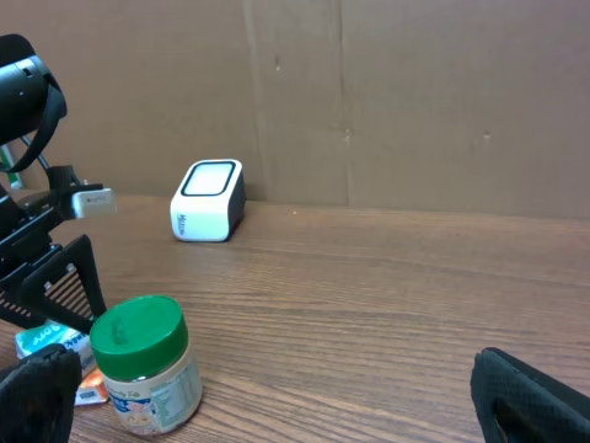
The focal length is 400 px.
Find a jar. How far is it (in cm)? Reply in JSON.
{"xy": [143, 350], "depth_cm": 25.9}
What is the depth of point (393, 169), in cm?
60.0
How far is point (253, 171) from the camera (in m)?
0.698
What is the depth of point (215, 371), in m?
0.349
